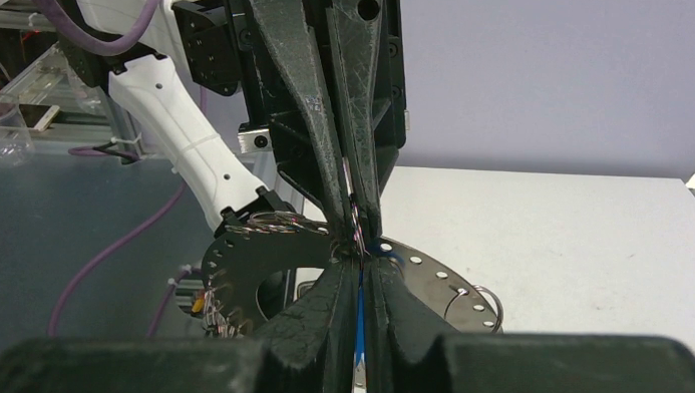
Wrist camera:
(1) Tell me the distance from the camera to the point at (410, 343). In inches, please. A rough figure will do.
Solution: Approximately 3 inches
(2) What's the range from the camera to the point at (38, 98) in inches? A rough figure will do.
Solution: Approximately 34 inches
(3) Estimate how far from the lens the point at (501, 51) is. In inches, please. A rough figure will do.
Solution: Approximately 25 inches
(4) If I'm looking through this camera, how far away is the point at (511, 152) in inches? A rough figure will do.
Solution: Approximately 31 inches
